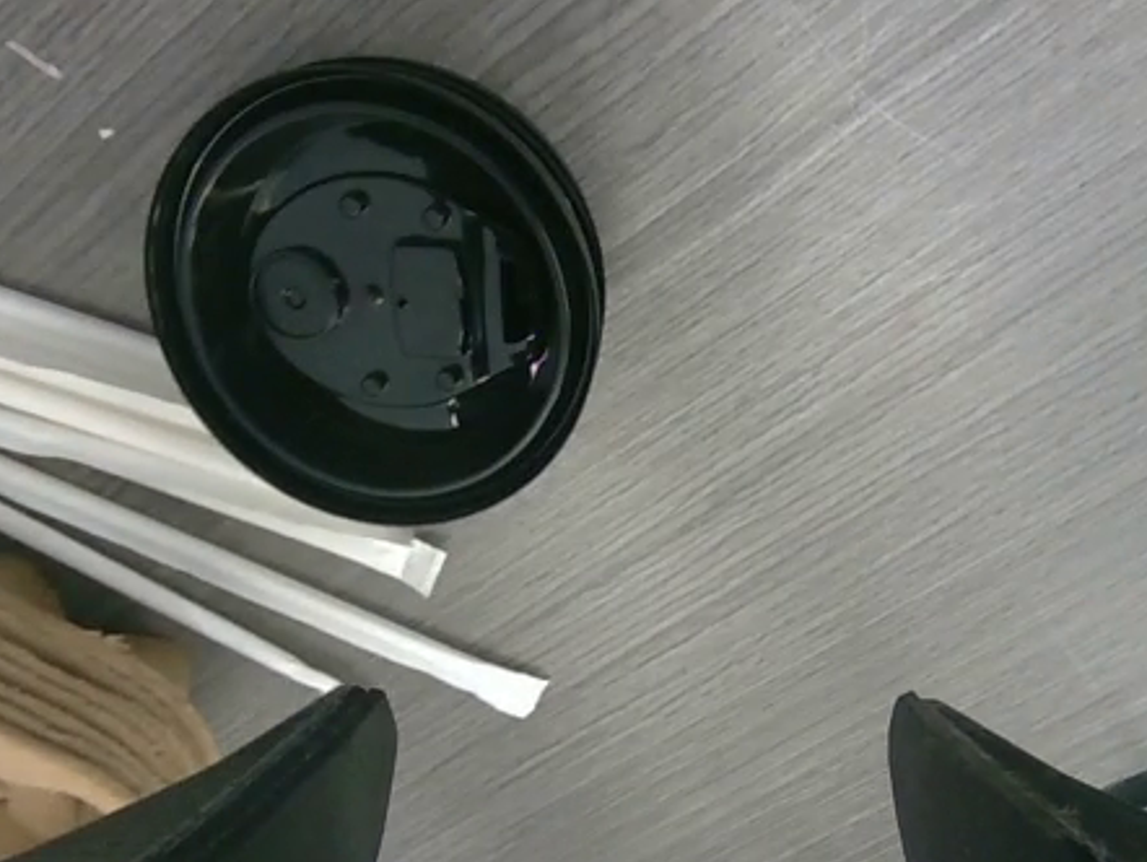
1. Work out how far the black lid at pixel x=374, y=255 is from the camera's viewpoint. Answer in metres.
The black lid at pixel x=374, y=255 sits about 0.210 m away.
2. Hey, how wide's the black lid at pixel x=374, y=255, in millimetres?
90 mm wide.
